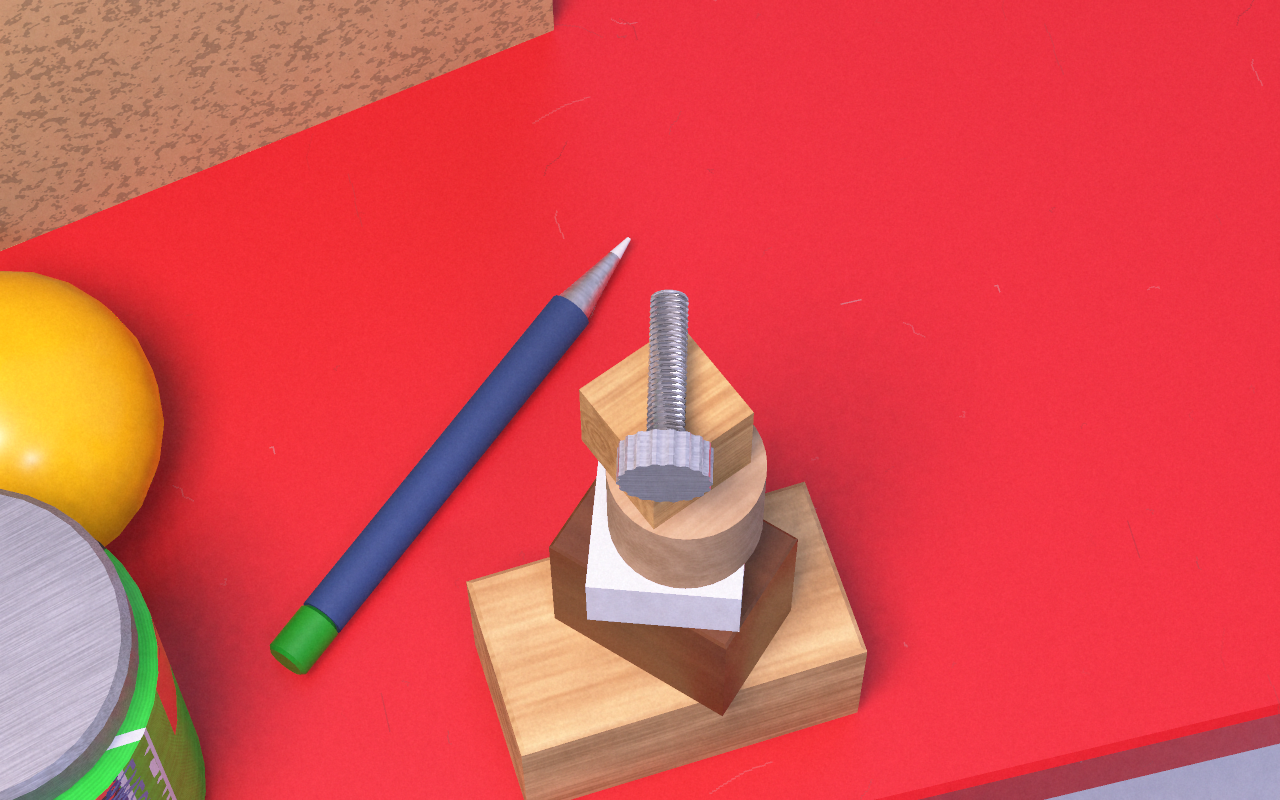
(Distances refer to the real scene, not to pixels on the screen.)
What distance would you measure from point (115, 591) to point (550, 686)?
0.11m

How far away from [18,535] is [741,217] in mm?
238

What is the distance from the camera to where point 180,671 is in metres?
0.83

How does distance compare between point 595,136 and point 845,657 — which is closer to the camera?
point 845,657

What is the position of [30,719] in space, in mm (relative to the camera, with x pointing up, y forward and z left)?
(-68, 705, 129)

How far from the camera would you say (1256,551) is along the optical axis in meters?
0.84

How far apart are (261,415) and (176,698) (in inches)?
4.49

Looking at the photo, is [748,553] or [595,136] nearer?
[748,553]

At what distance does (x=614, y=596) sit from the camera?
0.72 metres

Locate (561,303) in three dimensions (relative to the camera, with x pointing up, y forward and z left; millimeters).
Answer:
(25, 855, 20)

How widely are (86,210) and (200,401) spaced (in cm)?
6.3

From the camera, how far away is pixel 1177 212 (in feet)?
2.88

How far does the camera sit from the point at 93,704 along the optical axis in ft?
2.32

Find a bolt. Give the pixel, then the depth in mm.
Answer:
(665, 440), 651 mm

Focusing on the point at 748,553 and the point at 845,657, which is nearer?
the point at 748,553

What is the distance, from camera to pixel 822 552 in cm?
78.9

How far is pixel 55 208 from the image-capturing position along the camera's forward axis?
869mm

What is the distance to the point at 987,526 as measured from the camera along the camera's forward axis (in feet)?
2.76
